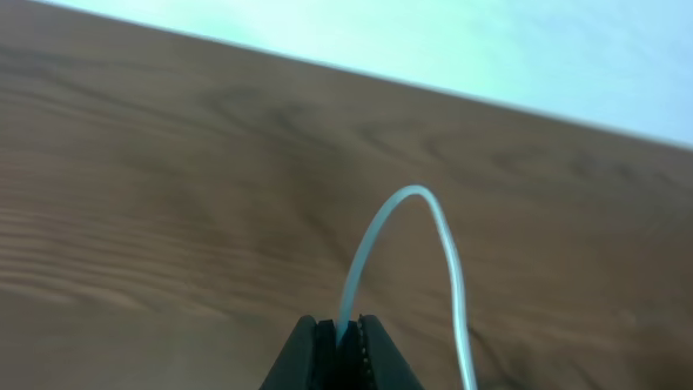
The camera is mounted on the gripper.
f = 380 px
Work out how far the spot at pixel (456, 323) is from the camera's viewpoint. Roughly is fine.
Around 0.42 metres

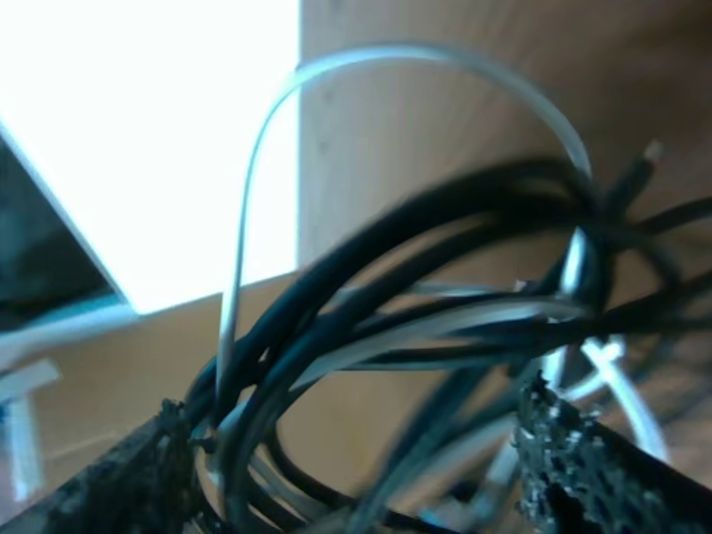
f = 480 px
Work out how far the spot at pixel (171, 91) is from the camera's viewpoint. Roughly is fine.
Around 0.58 metres

